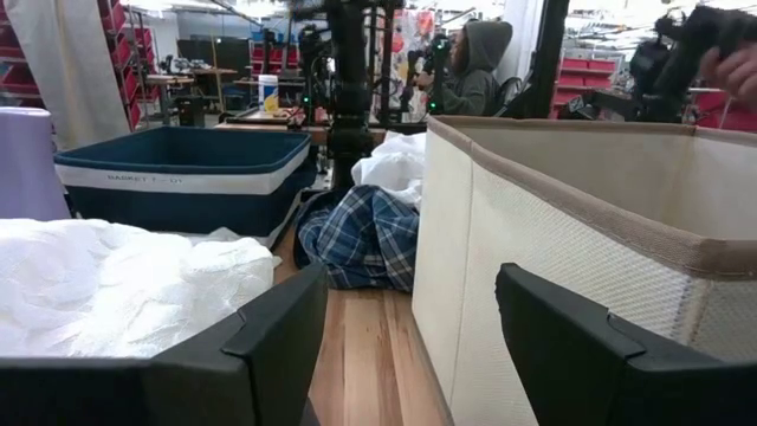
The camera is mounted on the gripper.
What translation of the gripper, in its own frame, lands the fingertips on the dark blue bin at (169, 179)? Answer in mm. 261 millimetres left, 56 millimetres down and 339 millimetres forward
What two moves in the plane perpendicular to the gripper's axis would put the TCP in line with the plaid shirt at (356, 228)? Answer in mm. 39 millimetres left and 100 millimetres down
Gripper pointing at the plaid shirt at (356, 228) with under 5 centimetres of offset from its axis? nope
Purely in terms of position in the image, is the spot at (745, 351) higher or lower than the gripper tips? lower
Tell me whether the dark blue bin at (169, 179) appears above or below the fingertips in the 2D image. above
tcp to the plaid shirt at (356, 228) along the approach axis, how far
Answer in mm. approximately 293 millimetres
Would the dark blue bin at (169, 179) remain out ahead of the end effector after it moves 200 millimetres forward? yep
